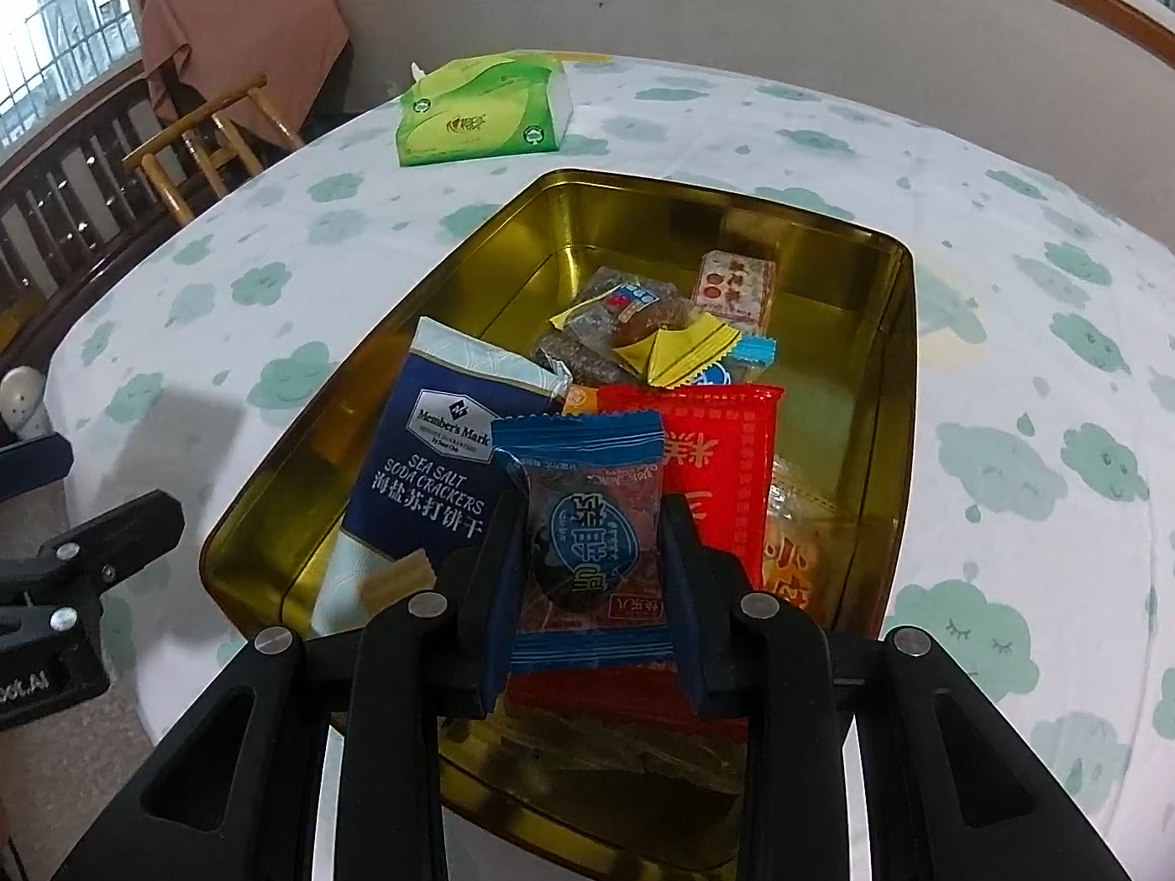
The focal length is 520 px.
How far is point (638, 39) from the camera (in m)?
1.14
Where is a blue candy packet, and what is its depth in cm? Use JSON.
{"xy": [430, 484], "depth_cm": 13.5}
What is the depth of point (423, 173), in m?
0.38
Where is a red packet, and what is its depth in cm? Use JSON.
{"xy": [720, 431], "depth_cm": 14.6}
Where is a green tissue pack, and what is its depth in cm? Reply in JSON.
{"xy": [495, 104], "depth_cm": 34.5}
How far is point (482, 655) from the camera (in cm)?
6.8
